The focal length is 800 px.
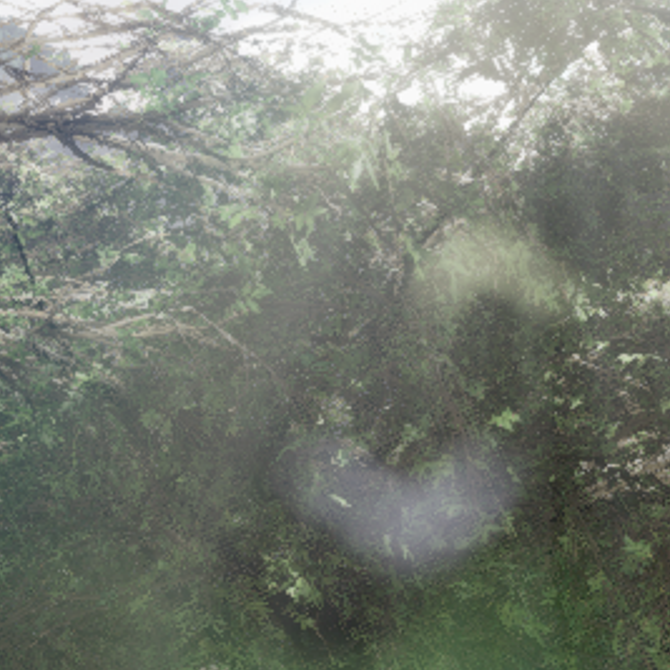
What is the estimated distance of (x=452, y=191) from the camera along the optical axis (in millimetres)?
2565

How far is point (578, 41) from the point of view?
3.79m

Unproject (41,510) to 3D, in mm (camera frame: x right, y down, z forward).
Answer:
(-1202, 745, 3558)

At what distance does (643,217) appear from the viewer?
198 inches

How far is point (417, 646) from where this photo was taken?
424 cm

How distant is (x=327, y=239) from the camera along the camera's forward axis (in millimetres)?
3471

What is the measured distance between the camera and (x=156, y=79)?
1.99 metres

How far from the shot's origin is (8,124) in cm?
218

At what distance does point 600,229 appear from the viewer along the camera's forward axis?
5.11m

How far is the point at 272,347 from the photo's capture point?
315 cm

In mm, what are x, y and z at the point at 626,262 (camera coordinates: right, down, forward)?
(1941, -481, 5129)
